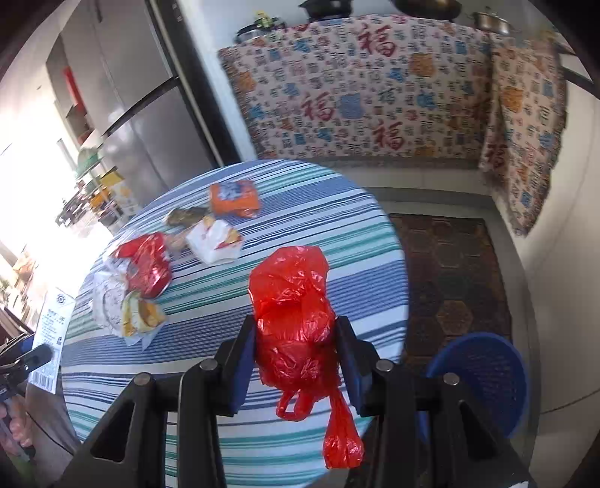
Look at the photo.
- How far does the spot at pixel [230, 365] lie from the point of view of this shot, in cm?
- 7.6 cm
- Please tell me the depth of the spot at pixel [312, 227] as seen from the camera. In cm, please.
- 31.8 cm
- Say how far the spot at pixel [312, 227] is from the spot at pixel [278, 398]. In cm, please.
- 22.0 cm
